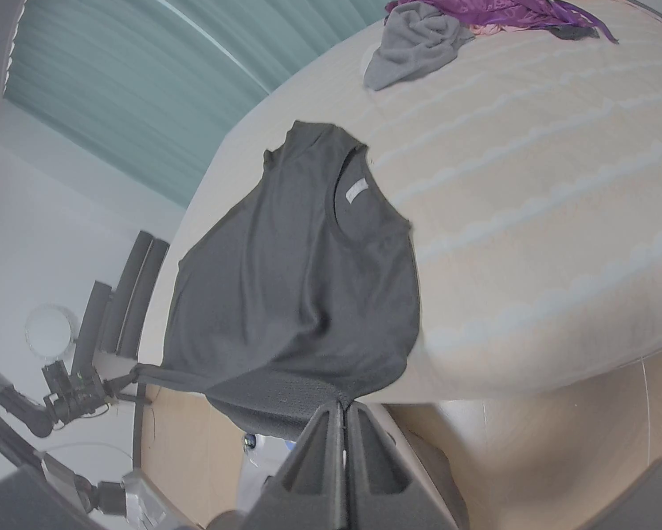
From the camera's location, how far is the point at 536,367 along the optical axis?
0.112 metres

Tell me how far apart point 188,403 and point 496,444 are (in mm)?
1609

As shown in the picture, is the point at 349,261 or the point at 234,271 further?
the point at 234,271

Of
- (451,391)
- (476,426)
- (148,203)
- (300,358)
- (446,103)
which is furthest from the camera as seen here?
(148,203)

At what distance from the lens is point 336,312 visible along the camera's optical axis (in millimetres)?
226

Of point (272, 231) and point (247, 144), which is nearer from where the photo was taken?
point (272, 231)

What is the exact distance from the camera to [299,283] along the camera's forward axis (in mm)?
272

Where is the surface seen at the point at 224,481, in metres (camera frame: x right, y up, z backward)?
(-0.510, -0.983, -0.735)

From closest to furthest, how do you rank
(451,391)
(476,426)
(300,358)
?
(451,391), (300,358), (476,426)

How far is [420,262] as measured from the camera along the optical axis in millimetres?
192

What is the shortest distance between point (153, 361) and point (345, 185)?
69.7cm

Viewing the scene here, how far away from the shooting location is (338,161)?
334 millimetres

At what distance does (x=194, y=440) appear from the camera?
0.983 metres

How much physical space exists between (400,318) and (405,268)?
45 mm

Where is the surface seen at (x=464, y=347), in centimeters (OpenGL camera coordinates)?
(9.6, -5.8, -14.4)

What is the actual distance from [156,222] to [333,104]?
8.187 ft

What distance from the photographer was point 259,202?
44.4 centimetres

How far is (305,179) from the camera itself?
0.374 metres

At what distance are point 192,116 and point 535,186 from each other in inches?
84.76

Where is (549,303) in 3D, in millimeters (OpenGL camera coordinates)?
(148, -23, -116)

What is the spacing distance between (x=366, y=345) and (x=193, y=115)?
2118 millimetres

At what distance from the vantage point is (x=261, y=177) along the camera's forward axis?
1.607 ft

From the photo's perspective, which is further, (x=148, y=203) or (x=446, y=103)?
(x=148, y=203)
